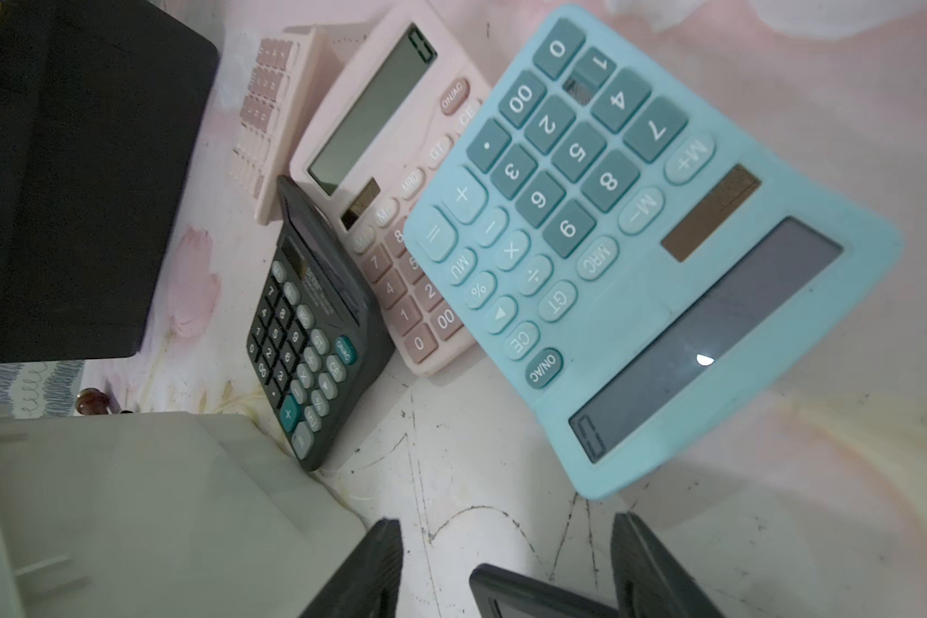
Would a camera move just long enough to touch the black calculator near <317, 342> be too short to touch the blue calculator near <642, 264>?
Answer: no
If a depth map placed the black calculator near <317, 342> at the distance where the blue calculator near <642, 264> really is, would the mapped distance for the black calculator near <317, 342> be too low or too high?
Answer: too low
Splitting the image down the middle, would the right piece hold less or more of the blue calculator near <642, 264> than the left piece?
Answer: more
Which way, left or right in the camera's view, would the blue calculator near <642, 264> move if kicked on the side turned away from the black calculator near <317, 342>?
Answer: left
